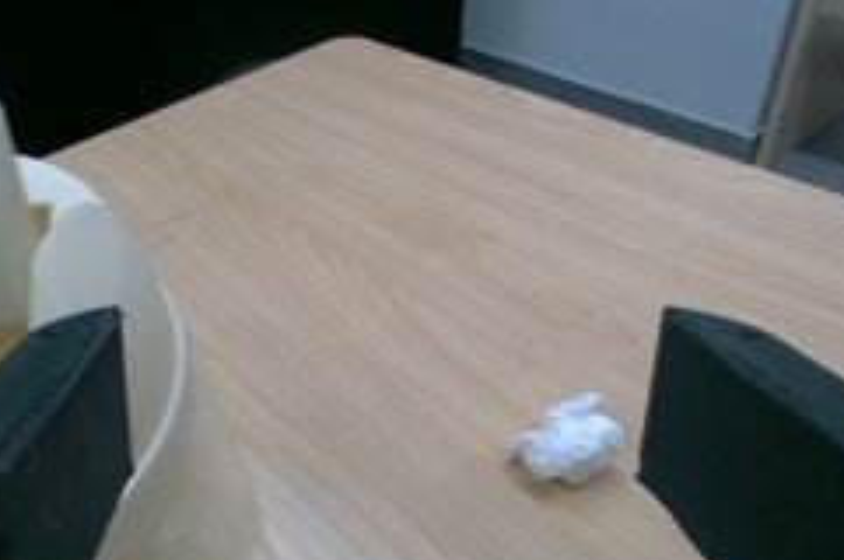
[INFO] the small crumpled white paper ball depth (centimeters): 29.1
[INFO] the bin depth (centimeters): 16.8
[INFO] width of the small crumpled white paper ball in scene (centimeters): 3.6
